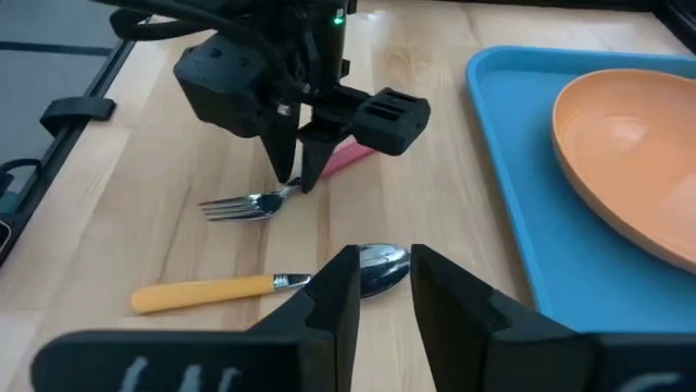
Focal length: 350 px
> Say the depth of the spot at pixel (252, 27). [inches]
7
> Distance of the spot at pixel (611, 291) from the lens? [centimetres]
25
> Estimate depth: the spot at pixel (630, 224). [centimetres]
26
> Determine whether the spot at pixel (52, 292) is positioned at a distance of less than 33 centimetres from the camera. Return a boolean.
True
